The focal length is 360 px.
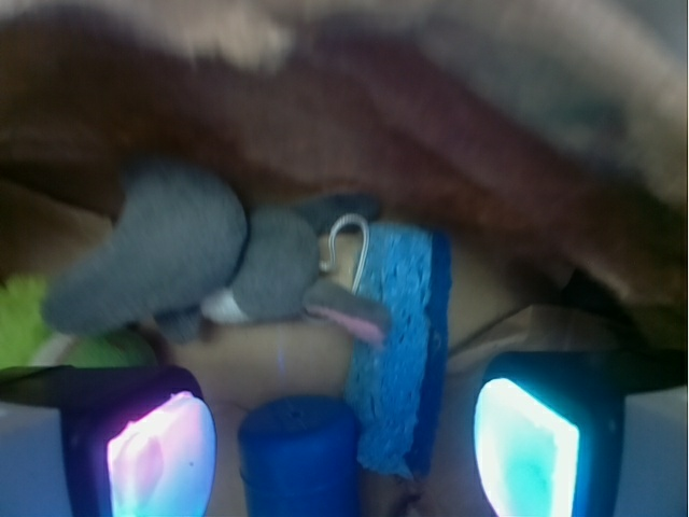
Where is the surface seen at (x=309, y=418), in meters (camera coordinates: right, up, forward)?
(-0.005, -0.042, 0.095)

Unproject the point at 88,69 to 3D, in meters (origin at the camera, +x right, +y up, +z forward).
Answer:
(-0.062, 0.050, 0.086)

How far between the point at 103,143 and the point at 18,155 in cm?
3.5

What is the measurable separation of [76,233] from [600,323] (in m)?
0.18

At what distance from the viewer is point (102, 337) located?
0.09 meters

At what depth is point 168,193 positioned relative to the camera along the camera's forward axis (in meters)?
0.08

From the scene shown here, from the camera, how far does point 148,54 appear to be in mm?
81

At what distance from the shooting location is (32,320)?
3.51 inches

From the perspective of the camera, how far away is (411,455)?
89mm

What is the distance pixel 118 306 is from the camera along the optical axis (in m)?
0.07

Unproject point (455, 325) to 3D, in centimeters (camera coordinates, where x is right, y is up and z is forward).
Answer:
(4.3, -2.0, 11.7)

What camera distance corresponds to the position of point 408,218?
0.375ft

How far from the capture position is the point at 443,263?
0.10 metres

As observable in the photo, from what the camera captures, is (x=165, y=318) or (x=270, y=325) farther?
(x=270, y=325)

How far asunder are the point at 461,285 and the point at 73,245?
0.13 m

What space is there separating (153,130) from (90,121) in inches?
0.78

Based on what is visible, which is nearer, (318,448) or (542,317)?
(318,448)

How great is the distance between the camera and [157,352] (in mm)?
116

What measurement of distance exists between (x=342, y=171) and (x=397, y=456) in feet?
0.27

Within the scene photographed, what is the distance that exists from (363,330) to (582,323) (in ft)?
0.27

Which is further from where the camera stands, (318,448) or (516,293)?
(516,293)
